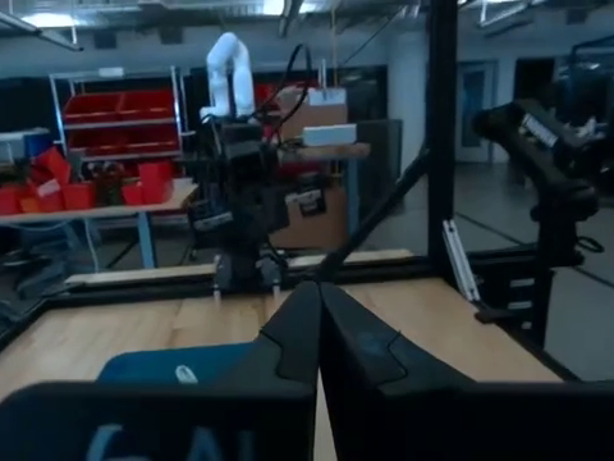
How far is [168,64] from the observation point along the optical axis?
4592 millimetres

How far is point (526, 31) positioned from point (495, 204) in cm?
203.1

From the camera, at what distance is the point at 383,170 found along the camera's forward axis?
3.048 metres

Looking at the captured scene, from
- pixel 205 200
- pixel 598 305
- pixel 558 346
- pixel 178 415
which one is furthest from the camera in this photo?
pixel 598 305

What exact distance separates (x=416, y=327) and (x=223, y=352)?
31.3cm

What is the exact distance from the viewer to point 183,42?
4606 millimetres

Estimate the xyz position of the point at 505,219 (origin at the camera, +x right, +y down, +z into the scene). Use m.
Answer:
(1.879, -0.102, 4.013)

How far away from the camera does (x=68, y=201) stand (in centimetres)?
218.0

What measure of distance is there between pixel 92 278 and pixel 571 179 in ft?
3.018

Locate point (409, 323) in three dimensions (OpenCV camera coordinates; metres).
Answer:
(0.155, 0.140, 0.632)

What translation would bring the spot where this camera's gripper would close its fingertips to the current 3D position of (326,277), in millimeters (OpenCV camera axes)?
(33, 69, 689)

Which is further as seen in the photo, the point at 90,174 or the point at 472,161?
the point at 472,161

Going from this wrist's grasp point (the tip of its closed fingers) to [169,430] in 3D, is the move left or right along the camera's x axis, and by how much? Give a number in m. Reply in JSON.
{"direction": "left", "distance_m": 0.016}

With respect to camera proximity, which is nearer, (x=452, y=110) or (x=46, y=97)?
(x=452, y=110)

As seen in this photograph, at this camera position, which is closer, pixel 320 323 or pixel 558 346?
pixel 320 323

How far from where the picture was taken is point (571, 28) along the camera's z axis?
4.754 m

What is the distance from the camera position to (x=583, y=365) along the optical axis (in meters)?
2.033

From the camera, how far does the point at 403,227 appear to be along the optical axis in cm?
338.4

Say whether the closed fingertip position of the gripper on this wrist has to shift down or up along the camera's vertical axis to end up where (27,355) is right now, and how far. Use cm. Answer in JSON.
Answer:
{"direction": "down", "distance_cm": 16.2}

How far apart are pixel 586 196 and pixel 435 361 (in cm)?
75.8

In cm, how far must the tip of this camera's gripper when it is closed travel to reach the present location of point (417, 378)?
5.0

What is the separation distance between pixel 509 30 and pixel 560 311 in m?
3.591

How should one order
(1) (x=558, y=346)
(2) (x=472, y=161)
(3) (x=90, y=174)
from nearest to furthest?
(1) (x=558, y=346) < (3) (x=90, y=174) < (2) (x=472, y=161)

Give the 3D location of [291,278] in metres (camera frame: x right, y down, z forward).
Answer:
(-0.031, 0.091, 0.789)

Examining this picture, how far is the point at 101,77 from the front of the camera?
445.5cm

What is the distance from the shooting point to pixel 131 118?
4.076 meters

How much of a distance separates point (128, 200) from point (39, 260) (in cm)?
175.2
